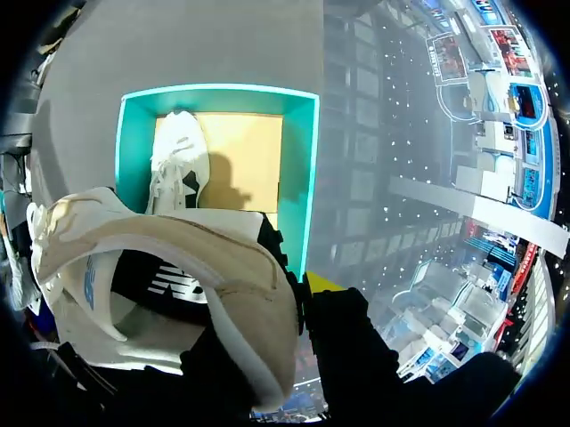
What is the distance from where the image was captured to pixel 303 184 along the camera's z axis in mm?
293

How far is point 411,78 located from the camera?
1.478 ft

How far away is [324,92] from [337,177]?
21.0 centimetres

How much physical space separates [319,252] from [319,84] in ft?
1.385

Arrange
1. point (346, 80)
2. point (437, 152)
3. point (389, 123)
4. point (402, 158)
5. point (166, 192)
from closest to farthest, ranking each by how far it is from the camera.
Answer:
point (166, 192)
point (346, 80)
point (389, 123)
point (402, 158)
point (437, 152)

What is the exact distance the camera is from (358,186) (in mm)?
473

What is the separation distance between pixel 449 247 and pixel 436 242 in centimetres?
24.2

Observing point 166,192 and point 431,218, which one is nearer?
point 166,192

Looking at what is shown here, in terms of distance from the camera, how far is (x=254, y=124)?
35.4 cm

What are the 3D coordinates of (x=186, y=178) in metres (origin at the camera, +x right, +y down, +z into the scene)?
(-0.165, -0.043, 0.270)

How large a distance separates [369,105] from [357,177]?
0.672ft

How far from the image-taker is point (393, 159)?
49.1 centimetres

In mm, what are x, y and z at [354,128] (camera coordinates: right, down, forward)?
(166, -194, 431)

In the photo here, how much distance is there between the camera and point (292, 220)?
33.3 centimetres

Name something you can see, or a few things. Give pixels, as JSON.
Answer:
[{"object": "shoe", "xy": [180, 264]}]

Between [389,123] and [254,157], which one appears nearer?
[254,157]

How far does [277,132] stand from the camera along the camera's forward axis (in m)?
0.372

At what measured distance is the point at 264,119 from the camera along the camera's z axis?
357 mm
